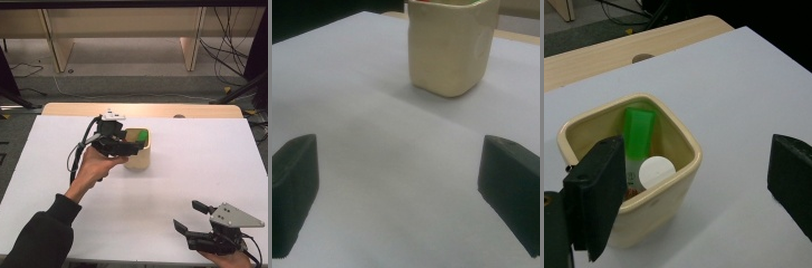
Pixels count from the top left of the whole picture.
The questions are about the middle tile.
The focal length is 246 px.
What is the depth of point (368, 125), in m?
0.289
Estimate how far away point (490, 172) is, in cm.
9.2
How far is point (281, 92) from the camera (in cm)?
36.4
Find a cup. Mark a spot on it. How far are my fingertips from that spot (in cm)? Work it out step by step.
Where the fingertips would meet: at (395, 147), depth: about 11.2 cm
Cup: at (450, 45), depth: about 26.8 cm
Ahead = object depth - fingertip depth = 26.8 - 11.2 = 15.6 cm
Right of the fingertips: about 7.2 cm
Down from the fingertips: about -10.2 cm
Distance = sqrt(ahead^2 + right^2 + down^2) = sqrt(15.6^2 + 7.2^2 + (-10.2)^2) = 20.0 cm
